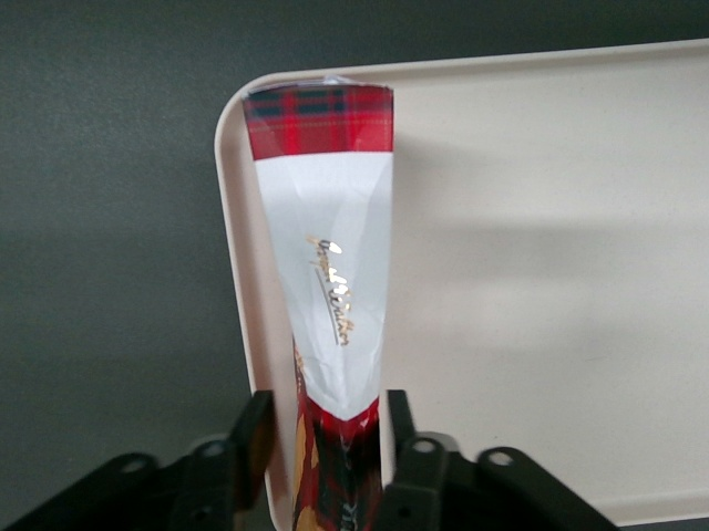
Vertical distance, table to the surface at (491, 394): 0.0 inches
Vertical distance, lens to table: 9.0 inches
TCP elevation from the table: 3.1 inches
